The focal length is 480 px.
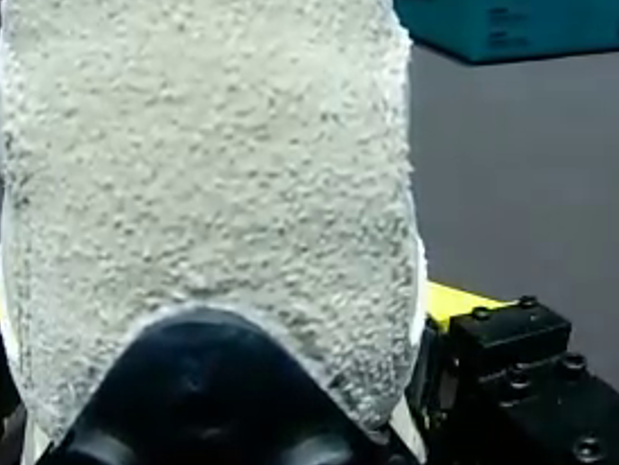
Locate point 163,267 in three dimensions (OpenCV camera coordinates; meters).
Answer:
(-0.019, 0.005, 0.062)

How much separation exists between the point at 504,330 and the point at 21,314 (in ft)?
0.26

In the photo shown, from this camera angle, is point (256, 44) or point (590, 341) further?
point (590, 341)

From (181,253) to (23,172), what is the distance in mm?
26

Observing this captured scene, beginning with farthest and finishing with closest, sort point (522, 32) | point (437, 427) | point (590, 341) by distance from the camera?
point (522, 32) > point (590, 341) > point (437, 427)

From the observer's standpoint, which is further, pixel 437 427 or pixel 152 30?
pixel 437 427

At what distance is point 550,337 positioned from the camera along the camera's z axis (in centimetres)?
7.9

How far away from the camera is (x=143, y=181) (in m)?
0.06

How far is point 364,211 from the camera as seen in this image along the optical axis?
0.07 m

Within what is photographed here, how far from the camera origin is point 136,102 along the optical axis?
0.194ft

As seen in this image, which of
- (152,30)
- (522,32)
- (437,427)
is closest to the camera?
(152,30)

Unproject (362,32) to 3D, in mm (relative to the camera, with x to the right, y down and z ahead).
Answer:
(9, -29, 68)

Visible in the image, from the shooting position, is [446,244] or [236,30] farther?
[446,244]

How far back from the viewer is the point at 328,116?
0.07 meters

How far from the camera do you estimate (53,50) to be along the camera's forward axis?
0.187 feet

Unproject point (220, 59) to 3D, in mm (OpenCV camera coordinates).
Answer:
(-12, -23, 60)

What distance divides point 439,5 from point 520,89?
145 millimetres

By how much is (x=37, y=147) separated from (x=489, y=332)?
3.14 inches

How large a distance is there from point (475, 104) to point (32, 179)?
1.039ft

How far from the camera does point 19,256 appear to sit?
0.06 m

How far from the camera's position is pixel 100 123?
0.06m

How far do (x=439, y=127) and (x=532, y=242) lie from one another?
0.13m

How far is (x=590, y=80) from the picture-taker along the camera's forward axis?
367mm
